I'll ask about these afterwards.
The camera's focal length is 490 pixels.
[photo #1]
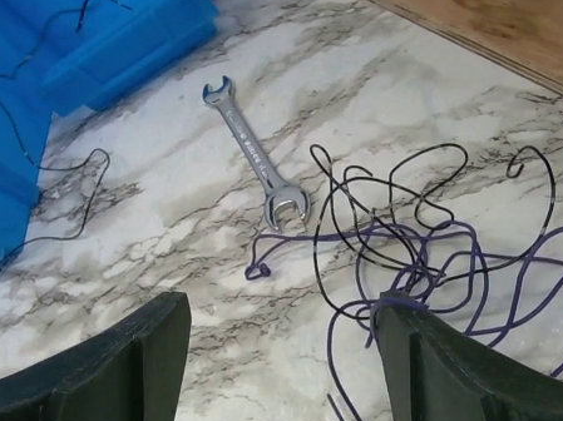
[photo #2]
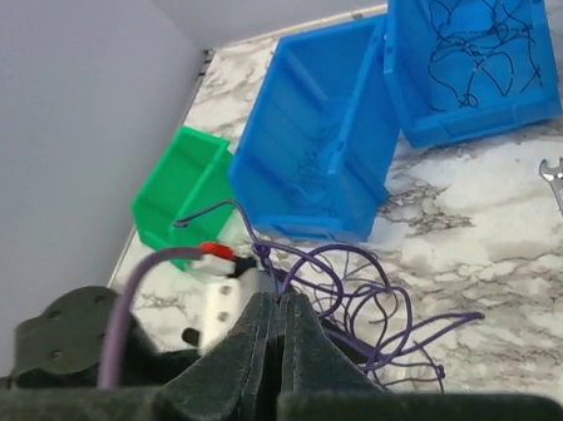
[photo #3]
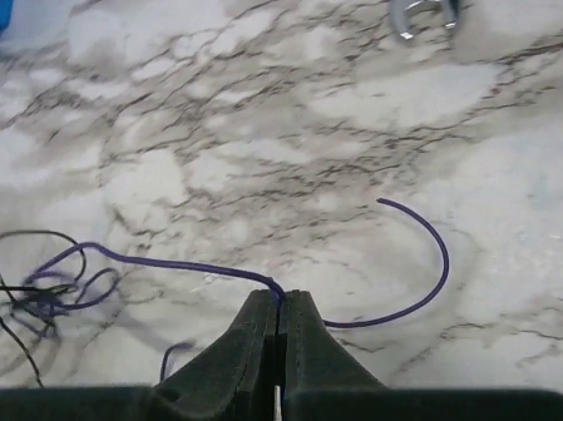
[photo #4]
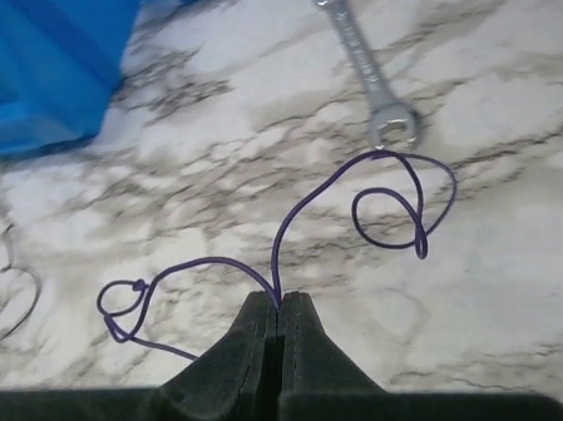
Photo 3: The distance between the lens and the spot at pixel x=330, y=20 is 222 mm.
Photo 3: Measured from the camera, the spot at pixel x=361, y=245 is 194 mm away.
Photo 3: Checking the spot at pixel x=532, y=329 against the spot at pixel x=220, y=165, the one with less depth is the spot at pixel x=532, y=329.
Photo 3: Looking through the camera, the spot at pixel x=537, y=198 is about 177 mm away.
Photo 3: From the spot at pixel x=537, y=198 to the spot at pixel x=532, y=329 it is 48 mm.
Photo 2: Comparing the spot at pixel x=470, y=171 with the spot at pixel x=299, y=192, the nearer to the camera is the spot at pixel x=470, y=171.
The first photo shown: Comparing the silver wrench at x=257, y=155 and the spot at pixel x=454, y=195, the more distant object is the silver wrench at x=257, y=155.
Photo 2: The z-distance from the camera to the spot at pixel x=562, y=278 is 419 mm.
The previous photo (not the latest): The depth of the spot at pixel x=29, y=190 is 258 mm.
